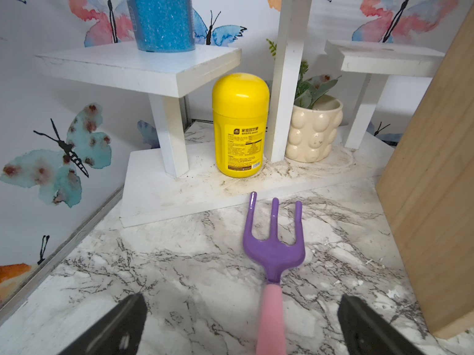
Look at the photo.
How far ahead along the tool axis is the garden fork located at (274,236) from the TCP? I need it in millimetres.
About 131 millimetres.
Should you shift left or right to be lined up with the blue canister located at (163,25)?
I'd say left.
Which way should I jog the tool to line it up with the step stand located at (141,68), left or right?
It's left for the step stand located at (141,68).
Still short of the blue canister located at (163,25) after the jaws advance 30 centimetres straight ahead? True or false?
false
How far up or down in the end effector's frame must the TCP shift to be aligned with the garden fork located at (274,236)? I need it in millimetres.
For the arm to point straight at the garden fork located at (274,236), its up/down shift in gripper coordinates is 69 millimetres down.
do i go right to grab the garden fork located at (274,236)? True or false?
true
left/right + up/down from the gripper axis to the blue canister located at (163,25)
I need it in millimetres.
The gripper should go 77 millimetres to the left and 130 millimetres up.
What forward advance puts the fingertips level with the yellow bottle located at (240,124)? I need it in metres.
It's 0.194 metres.
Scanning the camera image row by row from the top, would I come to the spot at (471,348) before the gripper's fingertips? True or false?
False.
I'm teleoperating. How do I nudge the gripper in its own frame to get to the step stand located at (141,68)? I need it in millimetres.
Measured from the fingertips in the tool frame, the step stand located at (141,68) lies 79 millimetres to the left, 93 millimetres up and 124 millimetres forward.
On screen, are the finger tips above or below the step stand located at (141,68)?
The finger tips appear below the step stand located at (141,68) in the picture.
